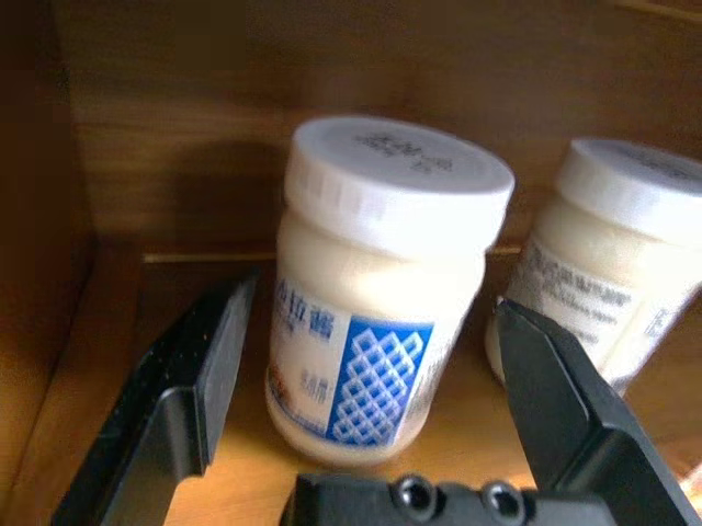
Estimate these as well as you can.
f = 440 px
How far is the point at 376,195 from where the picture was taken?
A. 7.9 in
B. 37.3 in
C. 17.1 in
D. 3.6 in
D. 3.6 in
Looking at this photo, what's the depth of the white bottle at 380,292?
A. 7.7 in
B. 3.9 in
B. 3.9 in
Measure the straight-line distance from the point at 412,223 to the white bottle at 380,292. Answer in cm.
1.8 cm
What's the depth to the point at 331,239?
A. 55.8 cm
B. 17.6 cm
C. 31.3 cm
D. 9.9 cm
D. 9.9 cm
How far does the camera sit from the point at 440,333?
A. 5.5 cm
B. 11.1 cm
B. 11.1 cm
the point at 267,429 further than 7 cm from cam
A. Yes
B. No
A. Yes
